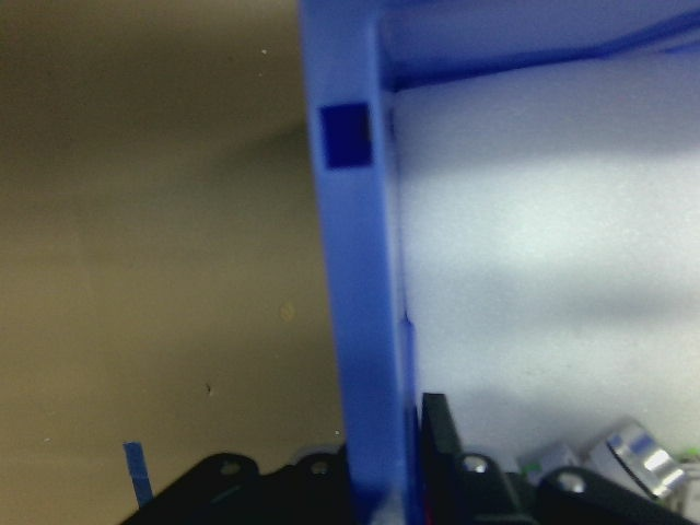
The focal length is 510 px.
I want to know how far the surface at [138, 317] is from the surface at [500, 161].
That's roughly 17.9 centimetres.

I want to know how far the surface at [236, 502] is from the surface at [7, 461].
That's roughly 24.2 centimetres.

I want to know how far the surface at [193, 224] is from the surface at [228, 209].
That's roughly 1.8 centimetres.

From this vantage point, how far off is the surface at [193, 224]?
The camera is 22.6 centimetres from the surface at [193, 224].

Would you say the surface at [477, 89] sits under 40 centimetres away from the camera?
Yes

